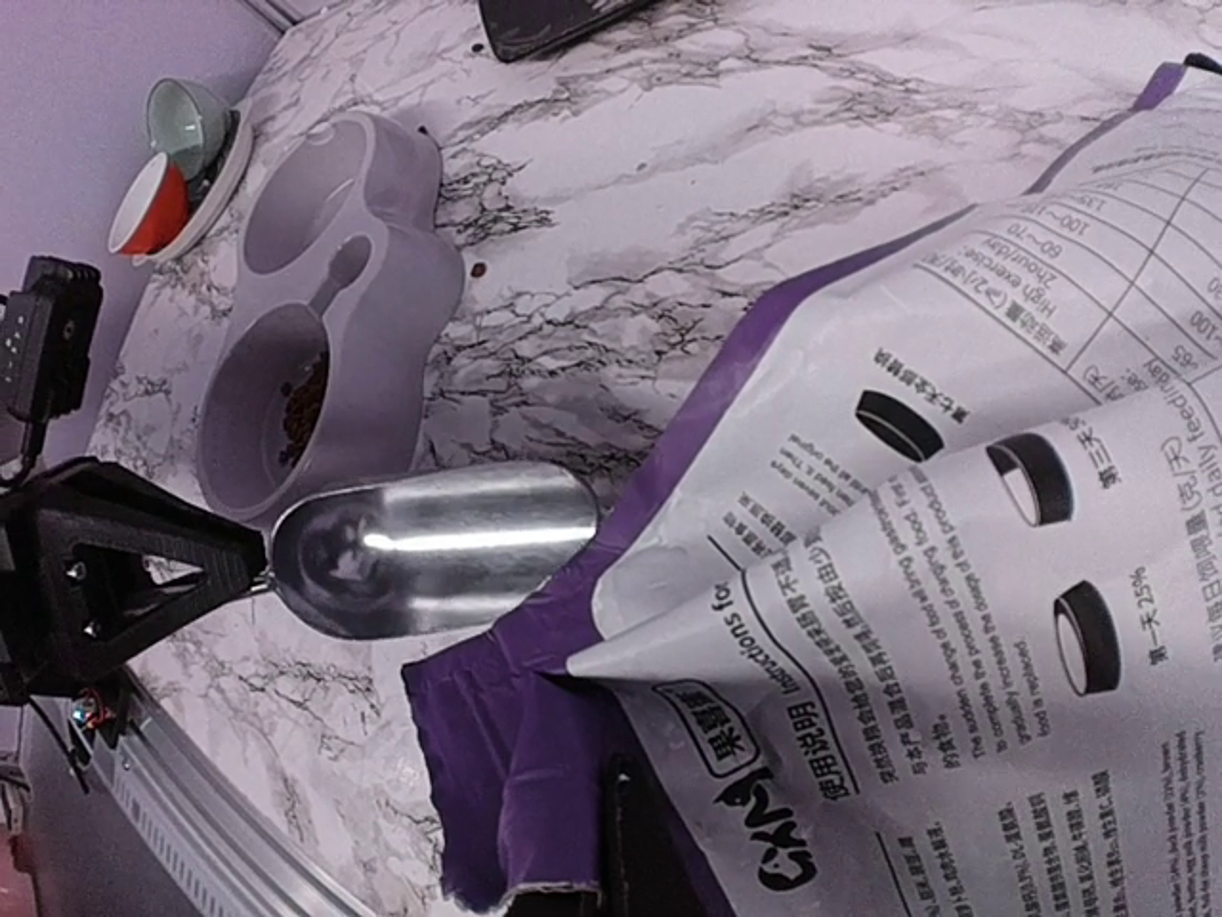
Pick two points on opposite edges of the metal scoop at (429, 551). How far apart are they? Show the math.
True span ≈ 5.5 cm
Edges: (417, 477), (443, 630)
Apparent span = √((443 − 417)² + (630 − 477)²) = 155 px
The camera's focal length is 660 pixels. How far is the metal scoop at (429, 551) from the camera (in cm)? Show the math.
Depth = focal length × true span ÷ apparent span = 660 × 5.5 ÷ 155 = 23.4 cm
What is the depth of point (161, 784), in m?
0.38
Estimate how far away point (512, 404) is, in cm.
31.9
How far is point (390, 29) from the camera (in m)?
0.51
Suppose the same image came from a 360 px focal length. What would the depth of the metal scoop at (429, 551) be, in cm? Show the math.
Depth = focal length × true span ÷ apparent span = 360 × 5.5 ÷ 155 = 12.8 cm
